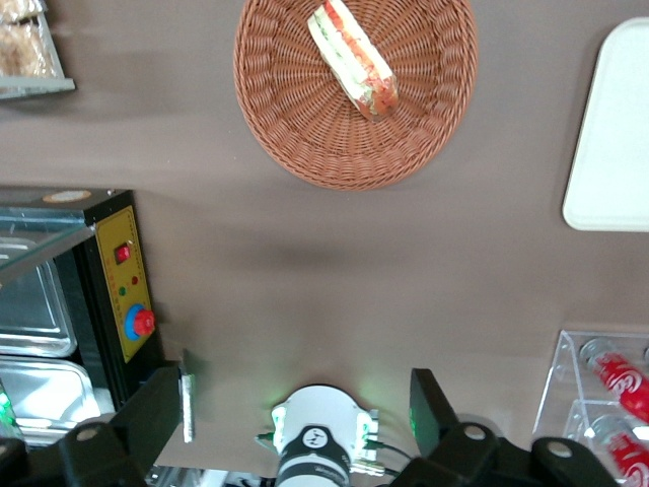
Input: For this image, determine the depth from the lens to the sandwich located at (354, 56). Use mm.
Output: 447 mm
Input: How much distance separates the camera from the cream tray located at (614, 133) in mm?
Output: 517 mm
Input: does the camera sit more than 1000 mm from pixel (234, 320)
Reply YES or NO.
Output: NO
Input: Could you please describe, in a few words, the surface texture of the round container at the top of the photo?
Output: A woven wicker texture
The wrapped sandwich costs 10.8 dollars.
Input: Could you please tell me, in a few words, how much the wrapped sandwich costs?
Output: 10.8 dollars
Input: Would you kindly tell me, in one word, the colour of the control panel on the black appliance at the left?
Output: Yellow
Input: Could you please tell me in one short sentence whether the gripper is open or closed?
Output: The gripper is open.
